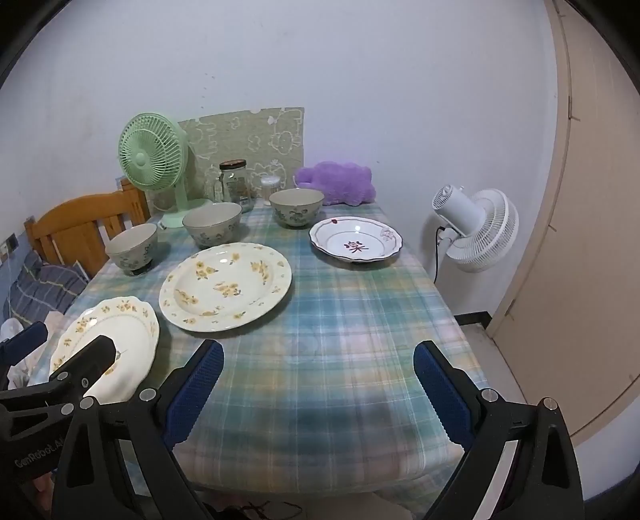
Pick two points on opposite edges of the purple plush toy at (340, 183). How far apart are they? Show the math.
True size ≈ 21.7 cm
Opposite edges: (295, 182), (372, 184)
Size in the image = √((372 − 295)² + (184 − 182)²) = 77 px
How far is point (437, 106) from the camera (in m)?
0.574
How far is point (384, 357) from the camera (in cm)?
27.6
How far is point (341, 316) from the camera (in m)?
0.331
